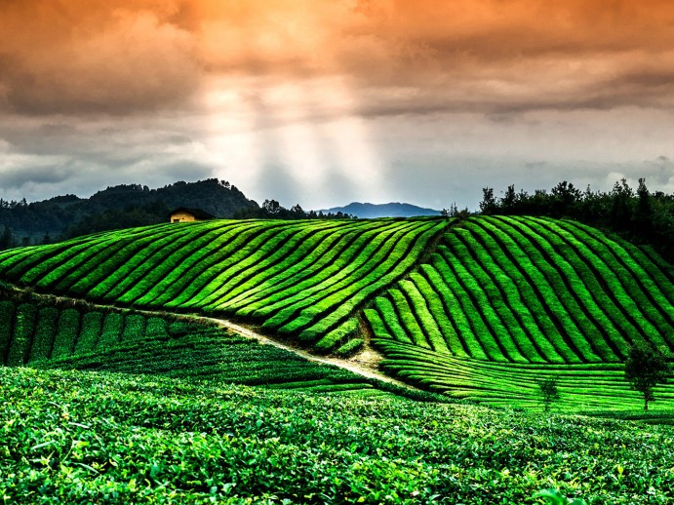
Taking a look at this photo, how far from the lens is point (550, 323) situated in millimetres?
76570

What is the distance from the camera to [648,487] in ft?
44.7

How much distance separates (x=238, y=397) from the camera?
21.6 metres

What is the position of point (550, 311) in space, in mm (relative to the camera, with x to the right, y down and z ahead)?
(27939, 7743, 79424)

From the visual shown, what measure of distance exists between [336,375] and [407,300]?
92.7 ft

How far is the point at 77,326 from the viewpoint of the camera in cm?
7336

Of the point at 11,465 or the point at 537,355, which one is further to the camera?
the point at 537,355

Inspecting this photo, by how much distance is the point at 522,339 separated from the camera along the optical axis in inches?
2858

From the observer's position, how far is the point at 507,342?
71922mm

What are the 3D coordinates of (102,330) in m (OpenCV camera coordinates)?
(-27.17, 9.14, 71.25)

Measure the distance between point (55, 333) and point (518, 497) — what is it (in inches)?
2780

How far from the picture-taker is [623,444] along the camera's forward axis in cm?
2169

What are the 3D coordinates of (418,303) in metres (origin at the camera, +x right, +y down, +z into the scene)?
(10.40, 6.52, 77.28)

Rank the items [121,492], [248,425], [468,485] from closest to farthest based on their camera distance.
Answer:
1. [121,492]
2. [468,485]
3. [248,425]

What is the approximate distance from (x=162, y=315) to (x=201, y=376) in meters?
27.1

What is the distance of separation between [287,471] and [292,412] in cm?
666

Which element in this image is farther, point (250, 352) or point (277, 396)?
point (250, 352)

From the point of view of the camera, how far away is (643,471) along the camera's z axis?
599 inches

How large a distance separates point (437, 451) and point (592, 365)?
5905 centimetres

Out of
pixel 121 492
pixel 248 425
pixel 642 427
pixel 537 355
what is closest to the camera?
pixel 121 492

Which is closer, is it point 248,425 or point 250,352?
point 248,425

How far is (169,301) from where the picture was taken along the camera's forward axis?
79.8 meters

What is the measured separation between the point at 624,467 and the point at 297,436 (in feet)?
27.4
